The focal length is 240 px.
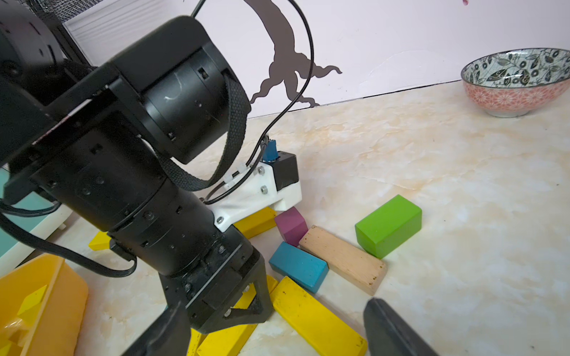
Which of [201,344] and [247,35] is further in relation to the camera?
[247,35]

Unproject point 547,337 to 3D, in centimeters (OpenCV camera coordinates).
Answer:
(18.5, 10.6, 17.8)

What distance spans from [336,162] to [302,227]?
0.149 m

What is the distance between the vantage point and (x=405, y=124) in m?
0.417

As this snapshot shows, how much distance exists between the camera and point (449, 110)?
0.410 metres

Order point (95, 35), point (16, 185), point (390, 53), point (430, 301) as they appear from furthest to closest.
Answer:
point (95, 35) > point (390, 53) > point (430, 301) > point (16, 185)

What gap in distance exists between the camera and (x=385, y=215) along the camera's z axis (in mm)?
256

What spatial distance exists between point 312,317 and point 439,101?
411 mm

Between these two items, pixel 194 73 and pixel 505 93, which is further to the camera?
pixel 505 93

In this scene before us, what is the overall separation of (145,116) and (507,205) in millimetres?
339

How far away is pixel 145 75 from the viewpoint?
134 millimetres

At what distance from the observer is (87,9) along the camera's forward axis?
596 mm

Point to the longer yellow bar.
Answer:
[316, 325]

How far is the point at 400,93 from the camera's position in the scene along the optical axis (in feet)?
1.646

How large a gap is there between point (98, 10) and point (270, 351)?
0.805 meters

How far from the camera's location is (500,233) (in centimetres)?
24.0

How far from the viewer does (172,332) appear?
7.8 centimetres

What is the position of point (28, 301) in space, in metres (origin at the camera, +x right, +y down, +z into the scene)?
(-0.342, 0.155, 0.310)

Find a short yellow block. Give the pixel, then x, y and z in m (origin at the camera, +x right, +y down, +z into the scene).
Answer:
(226, 342), at (-0.054, 0.141, 0.221)
